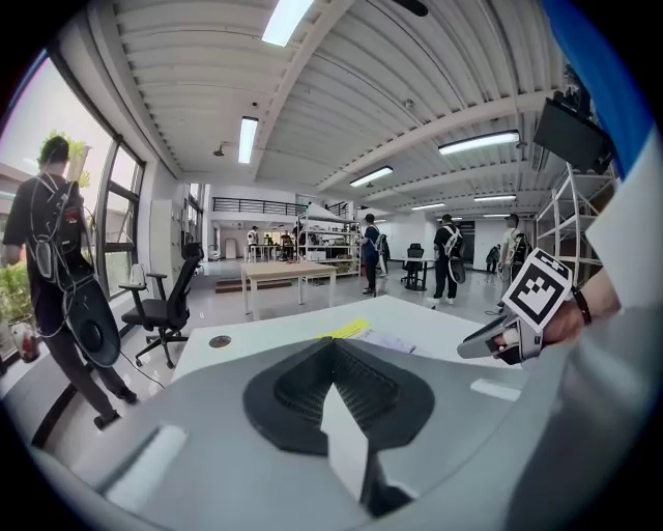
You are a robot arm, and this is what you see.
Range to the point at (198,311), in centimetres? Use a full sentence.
Seen from the camera, the point at (198,311) lies at a depth of 204.8 cm.
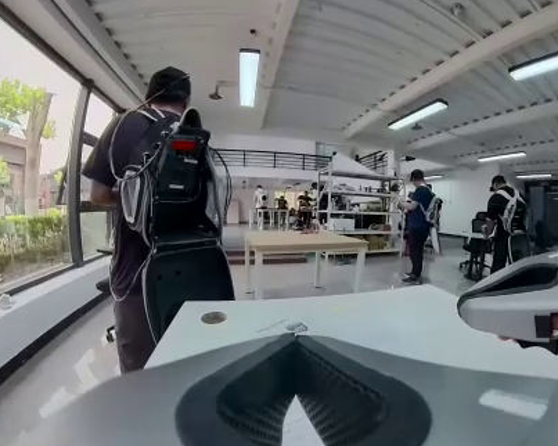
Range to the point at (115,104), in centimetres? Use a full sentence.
Seen from the camera, the point at (115,104) lies at a depth of 249.0 cm.
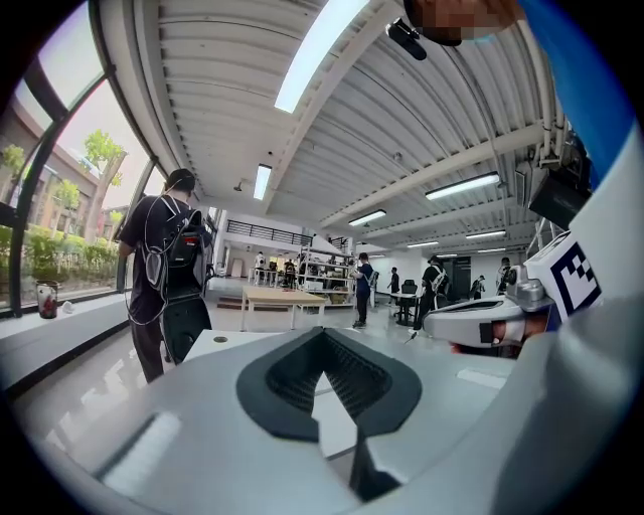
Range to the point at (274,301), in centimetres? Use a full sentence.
Seen from the camera, the point at (274,301) lies at a depth of 168.1 cm.
